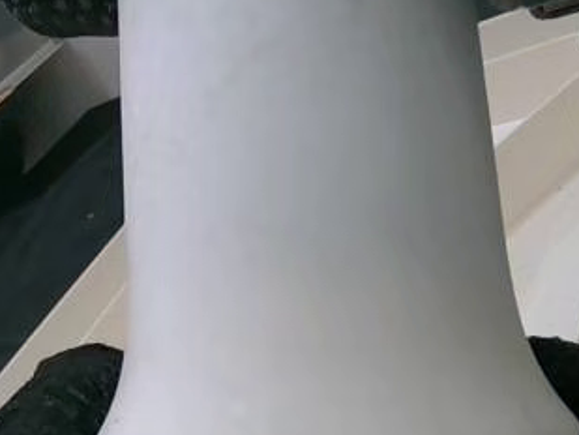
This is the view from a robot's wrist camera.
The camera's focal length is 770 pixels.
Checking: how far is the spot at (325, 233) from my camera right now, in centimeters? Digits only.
6.3
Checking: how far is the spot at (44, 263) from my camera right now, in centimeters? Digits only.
56.0
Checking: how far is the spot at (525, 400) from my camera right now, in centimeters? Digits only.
6.2
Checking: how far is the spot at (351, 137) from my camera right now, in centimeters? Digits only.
6.6
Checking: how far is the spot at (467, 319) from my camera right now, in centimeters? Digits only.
6.3
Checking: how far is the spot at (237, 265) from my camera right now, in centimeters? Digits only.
6.3
